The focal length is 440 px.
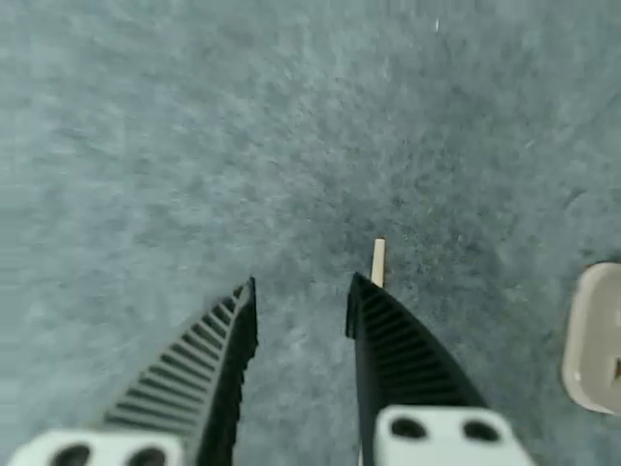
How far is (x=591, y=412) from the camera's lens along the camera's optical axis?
205 mm

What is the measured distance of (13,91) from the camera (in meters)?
0.200

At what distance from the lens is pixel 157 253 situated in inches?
7.71

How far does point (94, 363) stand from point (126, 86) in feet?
0.411

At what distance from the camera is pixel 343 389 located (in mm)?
197

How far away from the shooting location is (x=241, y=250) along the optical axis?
0.652 ft

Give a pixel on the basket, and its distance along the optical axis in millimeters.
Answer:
[594,340], 198 millimeters

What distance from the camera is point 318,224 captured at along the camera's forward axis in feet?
0.666

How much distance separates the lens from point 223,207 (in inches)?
7.88

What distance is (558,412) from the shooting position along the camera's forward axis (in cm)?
20.4

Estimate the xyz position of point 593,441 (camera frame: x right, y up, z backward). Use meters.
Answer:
(0.133, -0.096, -0.203)

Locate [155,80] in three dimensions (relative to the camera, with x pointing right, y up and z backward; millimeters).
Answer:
(-72, 72, -205)

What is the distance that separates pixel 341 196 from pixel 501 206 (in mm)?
78

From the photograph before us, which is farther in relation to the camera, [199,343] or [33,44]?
[33,44]

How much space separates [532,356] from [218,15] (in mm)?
220

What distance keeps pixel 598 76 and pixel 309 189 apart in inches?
6.27

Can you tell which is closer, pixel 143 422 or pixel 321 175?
pixel 143 422
